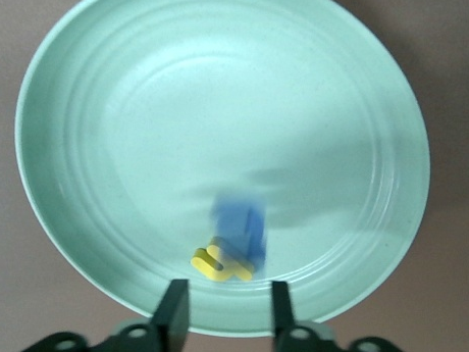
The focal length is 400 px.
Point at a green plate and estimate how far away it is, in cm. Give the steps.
Pixel: (128, 120)
Opposite edges: (22, 84), (422, 213)
Size in pixels = √((422 − 22)² + (213 − 84)²) = 420 px
Physical size ≈ 19.3 cm
Distance from the camera = focal length × physical size ÷ size in pixels = 400 × 19.3 ÷ 420 = 18.4 cm
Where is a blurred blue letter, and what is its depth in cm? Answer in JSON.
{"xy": [242, 225], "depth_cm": 22.3}
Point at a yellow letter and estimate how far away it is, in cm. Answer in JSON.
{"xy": [220, 264], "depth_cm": 23.3}
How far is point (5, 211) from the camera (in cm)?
24.7
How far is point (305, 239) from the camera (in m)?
0.223
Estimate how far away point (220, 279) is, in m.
0.237
